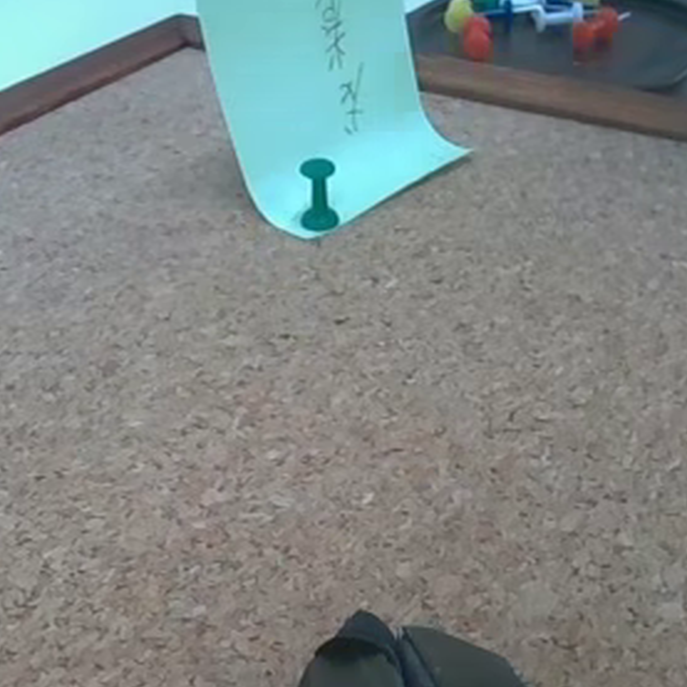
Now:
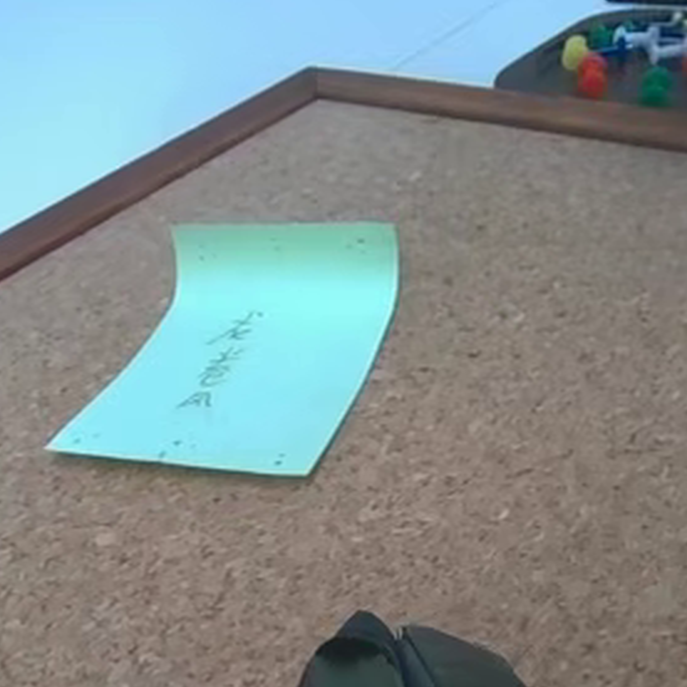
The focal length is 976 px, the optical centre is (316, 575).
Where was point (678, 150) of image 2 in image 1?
[564, 116]
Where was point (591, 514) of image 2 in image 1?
[465, 499]
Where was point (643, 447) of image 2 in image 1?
[523, 426]
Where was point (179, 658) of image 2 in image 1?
out of view
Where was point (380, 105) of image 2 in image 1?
hidden
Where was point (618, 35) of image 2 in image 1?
out of view
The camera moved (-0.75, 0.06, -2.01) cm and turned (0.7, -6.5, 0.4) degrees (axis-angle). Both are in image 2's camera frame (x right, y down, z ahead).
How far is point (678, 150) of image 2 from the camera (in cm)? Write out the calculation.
Match in image 1: (564, 116)
Lens distortion: too large to triangulate
Depth by eye ≈ 23.8 cm
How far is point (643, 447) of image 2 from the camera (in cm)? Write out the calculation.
Match in image 1: (523, 426)
Lens distortion: small
Corrected for the turn = (523, 426) rotated by (-0.7, 6.5, -0.4) degrees = (641, 432)
Disparity in y = 432 - 447 = -15 px
Pixels from centre = 432 - 575 = -143 px
Depth = (focal length * move down - pixels from centre * move ahead) / disparity = (976 * 0.06 - (-143) * (-2.01)) / (-15) = (58.56 - 287.43) / (-15) = -228.87 / (-15) = 15.3 cm
